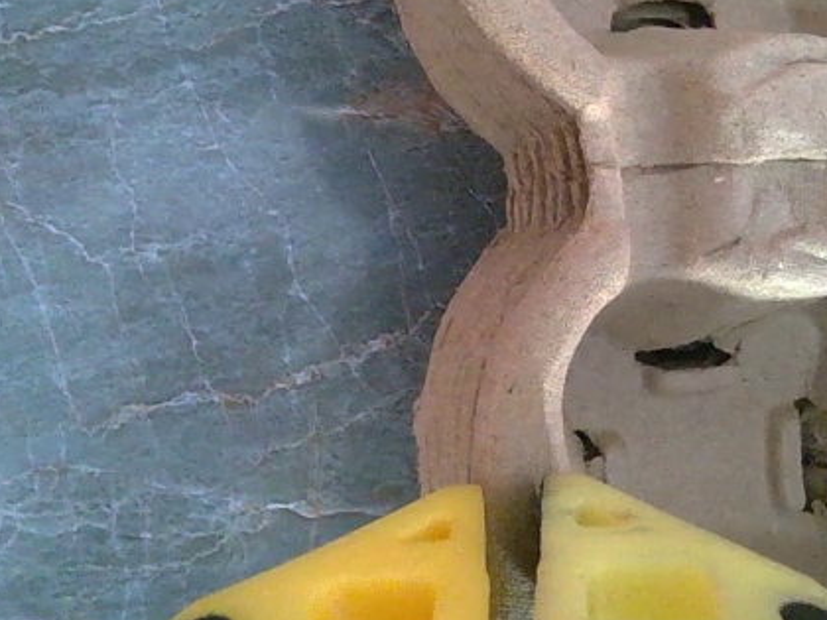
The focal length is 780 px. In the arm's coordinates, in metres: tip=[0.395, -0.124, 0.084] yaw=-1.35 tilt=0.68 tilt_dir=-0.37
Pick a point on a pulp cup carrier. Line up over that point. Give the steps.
Pulp cup carrier: pixel (764, 154)
Where the gripper would land: (389, 436)
Error right in the picture: about 0.034 m
Error up in the picture: about 0.046 m
Picture right, in the arm's axes = (cos(yaw), sin(yaw)) = (cos(-1.35), sin(-1.35)) = (0.219, -0.976)
Picture up, in the arm's axes = (-sin(yaw), cos(yaw)) = (0.976, 0.219)
Move = error right * picture right + error up * picture up = 0.034 * (0.219, -0.976) + 0.046 * (0.976, 0.219) = (0.052, -0.023) m
New position = tip + move = (0.395, -0.124) + (0.052, -0.023) = (0.447, -0.147) m
Length of the move = sqrt(0.052^2 + (-0.023)^2) = 0.057 m
Lined up before the move (within 0.02 m)? 0.057 >= 0.02, so no
